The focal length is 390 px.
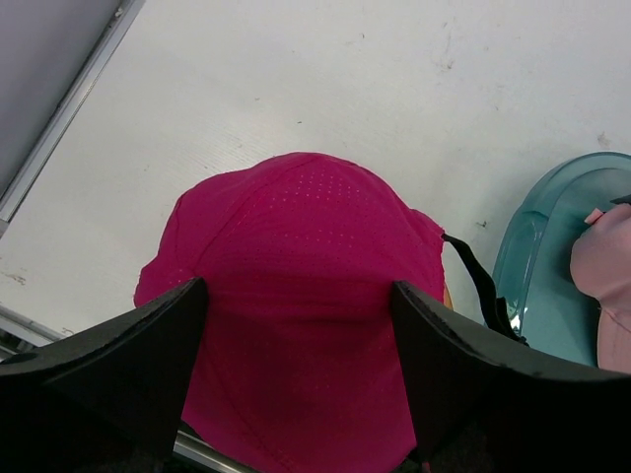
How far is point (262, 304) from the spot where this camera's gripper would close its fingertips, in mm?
17

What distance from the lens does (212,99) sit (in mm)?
368

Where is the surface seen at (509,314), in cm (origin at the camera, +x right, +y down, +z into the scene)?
(16.3, 6.1, 32.0)

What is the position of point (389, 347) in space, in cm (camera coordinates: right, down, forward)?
(3.1, 4.4, 15.9)

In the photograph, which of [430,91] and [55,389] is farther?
[430,91]

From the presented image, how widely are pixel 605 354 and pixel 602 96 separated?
28.0cm

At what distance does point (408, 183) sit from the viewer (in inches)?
15.49

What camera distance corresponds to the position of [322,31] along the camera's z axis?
38.3cm

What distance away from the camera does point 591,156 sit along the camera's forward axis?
330mm

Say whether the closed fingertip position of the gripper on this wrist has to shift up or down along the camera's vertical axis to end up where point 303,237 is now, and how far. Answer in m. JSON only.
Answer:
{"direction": "up", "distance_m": 0.018}

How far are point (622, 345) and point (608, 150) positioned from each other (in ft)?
0.689

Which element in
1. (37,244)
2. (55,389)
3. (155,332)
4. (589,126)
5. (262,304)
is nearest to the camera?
(55,389)

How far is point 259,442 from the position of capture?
0.159m

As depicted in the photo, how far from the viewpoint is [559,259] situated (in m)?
0.414

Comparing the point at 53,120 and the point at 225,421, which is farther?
the point at 53,120

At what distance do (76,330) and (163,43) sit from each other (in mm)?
278

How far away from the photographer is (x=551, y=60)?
41.6 centimetres

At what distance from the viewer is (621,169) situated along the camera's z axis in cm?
33.5

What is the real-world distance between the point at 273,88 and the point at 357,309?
290 millimetres

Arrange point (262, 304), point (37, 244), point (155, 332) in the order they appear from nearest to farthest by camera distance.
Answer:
point (155, 332)
point (262, 304)
point (37, 244)

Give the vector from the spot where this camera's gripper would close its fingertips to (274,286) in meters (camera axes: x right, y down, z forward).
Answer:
(-0.010, 0.000, 0.000)

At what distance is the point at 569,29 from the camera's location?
1.375 feet

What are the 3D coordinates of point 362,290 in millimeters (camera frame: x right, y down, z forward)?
(19, 19, 150)

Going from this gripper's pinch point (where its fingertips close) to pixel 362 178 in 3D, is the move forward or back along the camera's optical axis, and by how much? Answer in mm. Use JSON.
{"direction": "forward", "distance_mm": 28}

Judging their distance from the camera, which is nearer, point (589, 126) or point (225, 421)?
point (225, 421)

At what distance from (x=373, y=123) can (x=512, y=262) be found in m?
0.185

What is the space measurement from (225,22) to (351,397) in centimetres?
36.1
